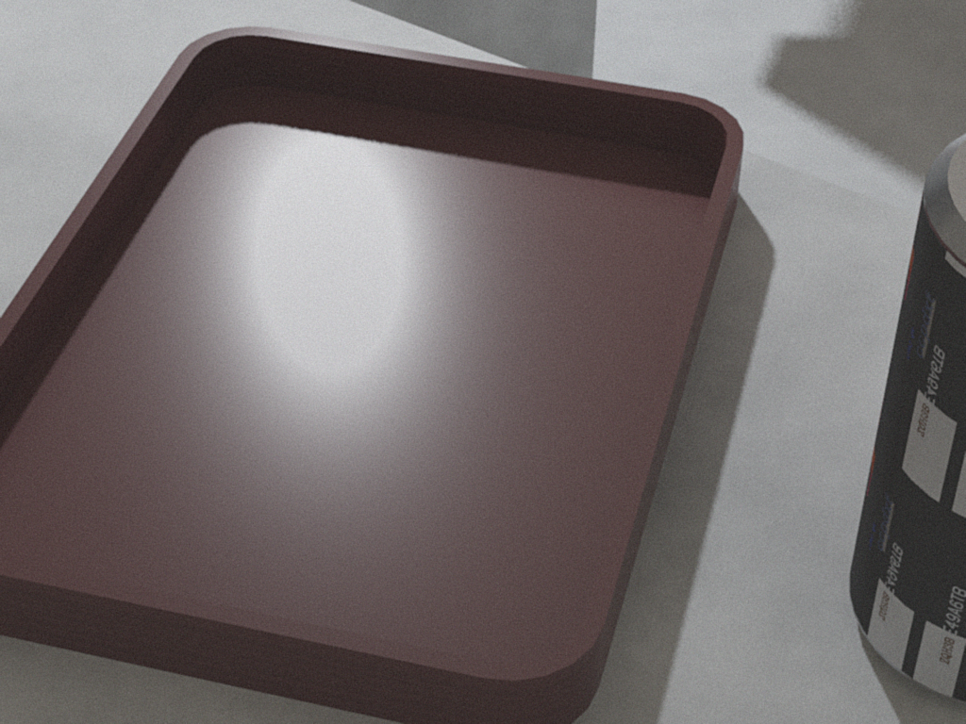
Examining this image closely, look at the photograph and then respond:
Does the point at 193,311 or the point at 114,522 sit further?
the point at 193,311

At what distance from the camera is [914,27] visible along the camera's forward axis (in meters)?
1.013

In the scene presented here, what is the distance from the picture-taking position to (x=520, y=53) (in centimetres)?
90.6

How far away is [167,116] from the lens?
2.004ft

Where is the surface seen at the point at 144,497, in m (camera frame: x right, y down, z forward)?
(-0.082, 0.033, 0.511)

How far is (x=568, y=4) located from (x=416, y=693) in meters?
0.500

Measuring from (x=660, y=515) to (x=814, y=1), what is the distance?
0.571 m

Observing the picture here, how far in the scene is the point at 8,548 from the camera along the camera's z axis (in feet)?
1.633

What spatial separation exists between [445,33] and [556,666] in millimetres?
481

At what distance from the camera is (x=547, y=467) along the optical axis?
52.1 cm

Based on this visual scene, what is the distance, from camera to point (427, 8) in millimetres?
872

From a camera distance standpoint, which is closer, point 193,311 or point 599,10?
point 193,311

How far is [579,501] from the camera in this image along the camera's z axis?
1.681 ft

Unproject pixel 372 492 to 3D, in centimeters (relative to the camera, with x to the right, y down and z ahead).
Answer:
(-2.7, 3.2, 51.3)

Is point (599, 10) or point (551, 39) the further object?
point (599, 10)

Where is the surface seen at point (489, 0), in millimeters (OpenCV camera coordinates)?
(3, -152, 882)

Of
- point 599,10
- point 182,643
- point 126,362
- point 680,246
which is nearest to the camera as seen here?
point 182,643

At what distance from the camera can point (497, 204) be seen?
60.2 centimetres

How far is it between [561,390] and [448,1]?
0.369 metres

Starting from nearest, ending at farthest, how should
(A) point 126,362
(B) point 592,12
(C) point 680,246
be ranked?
(A) point 126,362 < (C) point 680,246 < (B) point 592,12

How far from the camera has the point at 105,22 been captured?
676 mm

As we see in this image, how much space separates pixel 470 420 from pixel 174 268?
0.101 meters
